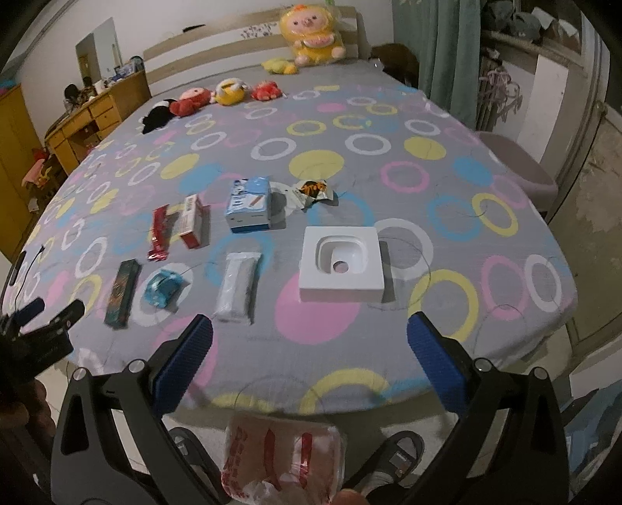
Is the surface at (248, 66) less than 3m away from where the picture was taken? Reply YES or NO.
YES.

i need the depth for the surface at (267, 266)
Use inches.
12.4

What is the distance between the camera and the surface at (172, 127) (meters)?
0.752

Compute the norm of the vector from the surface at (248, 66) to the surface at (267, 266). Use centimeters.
186.2

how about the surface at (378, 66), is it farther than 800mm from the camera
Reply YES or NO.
YES.

